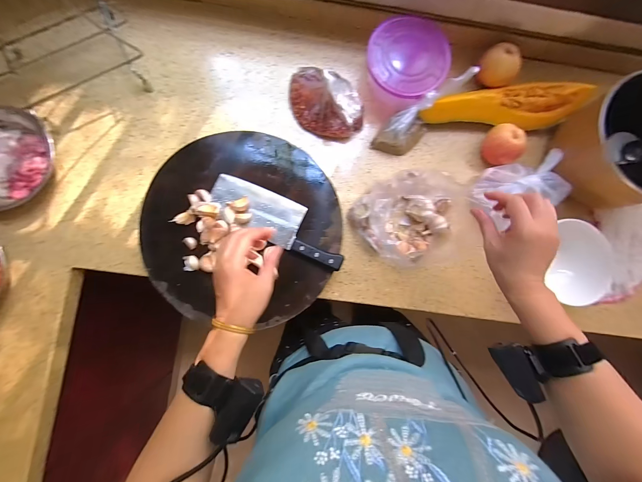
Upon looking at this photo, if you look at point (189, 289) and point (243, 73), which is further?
point (243, 73)

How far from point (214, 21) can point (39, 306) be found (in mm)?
678

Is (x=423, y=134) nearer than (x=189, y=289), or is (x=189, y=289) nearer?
(x=189, y=289)

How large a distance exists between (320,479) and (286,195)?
1.414 ft

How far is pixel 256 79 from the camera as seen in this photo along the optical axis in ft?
1.97

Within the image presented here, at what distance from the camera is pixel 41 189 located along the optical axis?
1.783 ft

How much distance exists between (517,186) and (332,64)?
459mm

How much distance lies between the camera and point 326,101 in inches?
21.47

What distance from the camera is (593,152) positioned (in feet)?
1.64

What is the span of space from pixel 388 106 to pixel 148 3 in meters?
0.53

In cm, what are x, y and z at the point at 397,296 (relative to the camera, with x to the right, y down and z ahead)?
(15.5, 11.3, 57.0)

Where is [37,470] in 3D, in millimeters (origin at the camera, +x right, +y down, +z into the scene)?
(-537, 435, 531)

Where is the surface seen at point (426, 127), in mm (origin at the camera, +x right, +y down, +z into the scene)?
(223, -239, 594)

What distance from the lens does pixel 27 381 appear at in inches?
20.63

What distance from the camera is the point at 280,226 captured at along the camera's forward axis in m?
0.52

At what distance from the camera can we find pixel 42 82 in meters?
0.55

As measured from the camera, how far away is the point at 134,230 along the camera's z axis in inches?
21.85

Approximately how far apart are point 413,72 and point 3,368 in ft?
3.18

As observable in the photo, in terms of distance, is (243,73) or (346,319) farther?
(346,319)

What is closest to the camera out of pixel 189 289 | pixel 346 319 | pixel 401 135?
pixel 189 289

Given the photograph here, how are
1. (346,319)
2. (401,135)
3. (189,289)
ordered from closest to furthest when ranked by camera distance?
(189,289) < (401,135) < (346,319)

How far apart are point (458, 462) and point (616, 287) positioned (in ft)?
2.19

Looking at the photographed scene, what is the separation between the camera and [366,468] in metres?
0.20
